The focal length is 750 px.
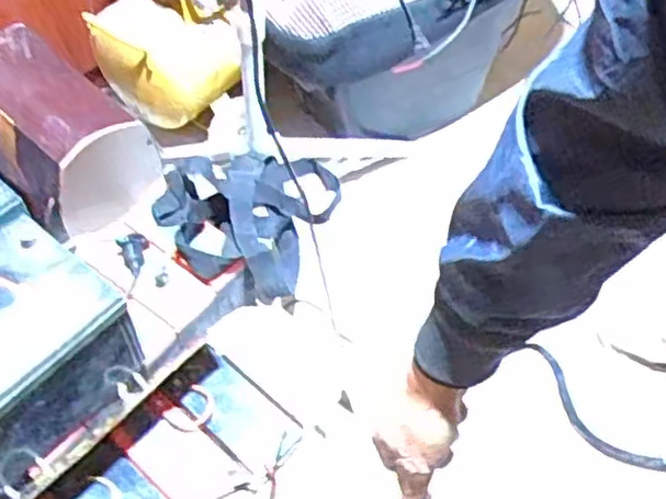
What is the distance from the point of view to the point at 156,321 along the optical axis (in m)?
0.974

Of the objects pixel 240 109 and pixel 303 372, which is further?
pixel 240 109

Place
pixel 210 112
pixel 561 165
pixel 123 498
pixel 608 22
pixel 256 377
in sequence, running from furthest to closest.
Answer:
1. pixel 210 112
2. pixel 256 377
3. pixel 123 498
4. pixel 561 165
5. pixel 608 22

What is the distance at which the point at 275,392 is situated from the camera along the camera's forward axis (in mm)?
984

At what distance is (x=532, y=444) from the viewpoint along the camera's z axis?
3.145 feet

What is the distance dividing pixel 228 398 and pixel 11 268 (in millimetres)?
280

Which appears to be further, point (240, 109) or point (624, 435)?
point (240, 109)

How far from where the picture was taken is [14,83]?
1.015m

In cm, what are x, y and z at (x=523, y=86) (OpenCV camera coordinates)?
(39.4, -33.7, 151.9)

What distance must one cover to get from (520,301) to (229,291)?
0.630 m

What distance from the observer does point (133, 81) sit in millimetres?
1159

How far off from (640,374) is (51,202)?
2.944 feet

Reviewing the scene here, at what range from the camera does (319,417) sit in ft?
3.355

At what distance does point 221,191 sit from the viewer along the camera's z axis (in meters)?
1.042

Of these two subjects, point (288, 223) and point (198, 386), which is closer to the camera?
point (198, 386)

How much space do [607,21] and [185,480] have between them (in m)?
0.679

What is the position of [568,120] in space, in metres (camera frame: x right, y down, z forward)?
(0.113, -0.062, 0.352)

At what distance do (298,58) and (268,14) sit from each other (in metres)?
0.074

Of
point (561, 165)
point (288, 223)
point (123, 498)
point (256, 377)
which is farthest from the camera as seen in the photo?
point (288, 223)

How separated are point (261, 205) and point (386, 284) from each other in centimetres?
40.3

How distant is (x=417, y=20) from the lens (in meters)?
1.092

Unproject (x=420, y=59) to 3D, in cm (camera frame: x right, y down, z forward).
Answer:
(13.5, -29.2, 113.7)

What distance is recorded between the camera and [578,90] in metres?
0.336
